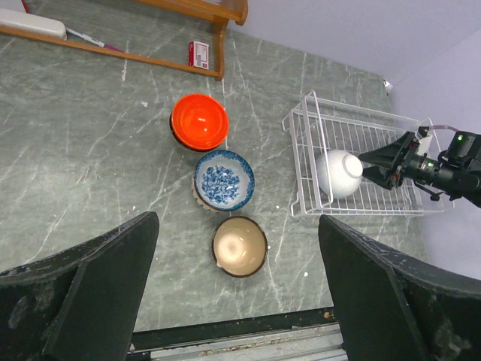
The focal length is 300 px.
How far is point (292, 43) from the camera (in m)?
0.845
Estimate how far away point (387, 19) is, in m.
0.772
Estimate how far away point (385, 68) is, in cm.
96.2
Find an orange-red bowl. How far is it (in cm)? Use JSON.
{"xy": [199, 120], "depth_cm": 59.0}
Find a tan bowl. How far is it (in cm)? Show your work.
Position in the image: (240, 247)
Edges: (240, 216), (240, 277)
Size in pixels = 277 - 216 = 61 px
Actual size ~ 11.1 cm
Depth = focal length * actual size / size in pixels = 300 * 11.1 / 61 = 54.6 cm
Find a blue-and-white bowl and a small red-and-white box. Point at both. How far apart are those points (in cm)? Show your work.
Blue-and-white bowl: at (224, 180), depth ~ 60.0 cm
Small red-and-white box: at (199, 53), depth ~ 68.2 cm
Offset across the image ~ 30.3 cm
Depth offset = 68.2 - 60.0 = 8.2 cm
Straight-line distance = sqrt(offset across the image**2 + depth offset**2) = sqrt(30.3**2 + 8.2**2) = 31.4 cm
